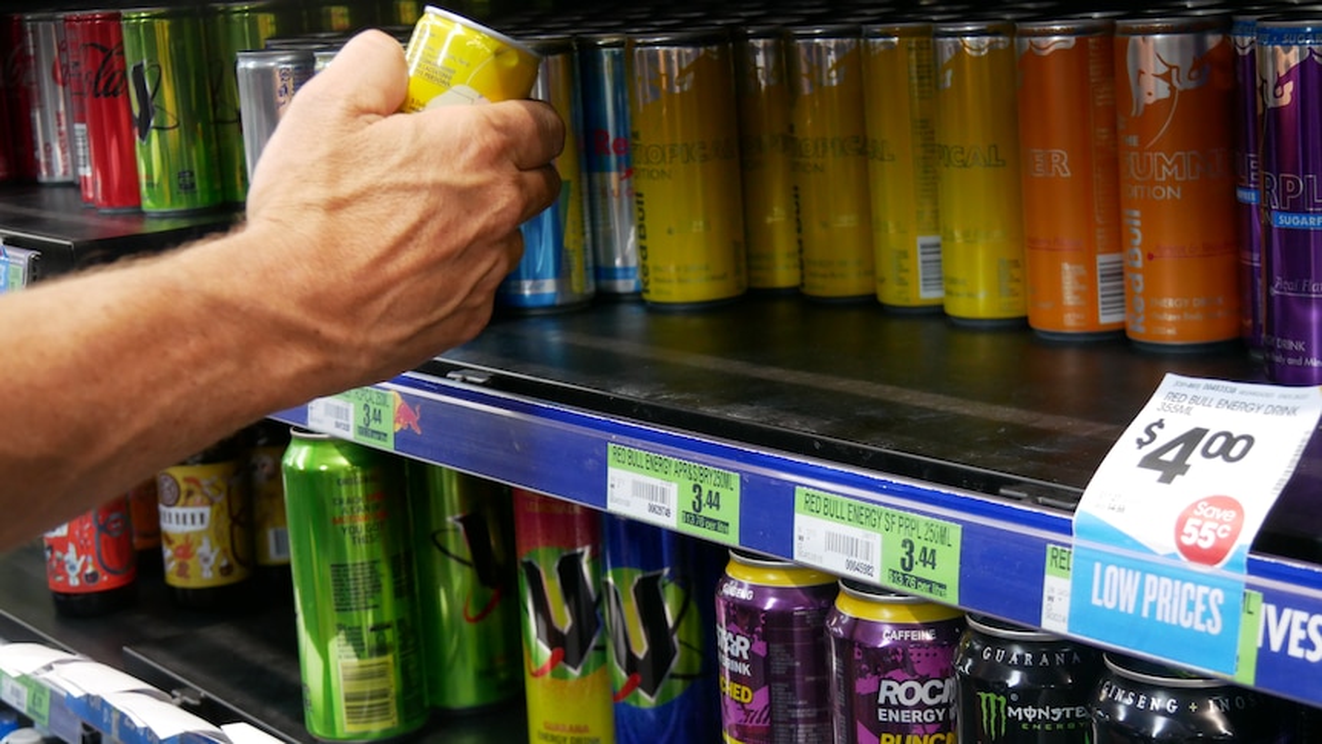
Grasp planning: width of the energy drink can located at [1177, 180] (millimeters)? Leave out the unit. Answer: 49
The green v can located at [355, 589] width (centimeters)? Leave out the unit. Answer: 6.3
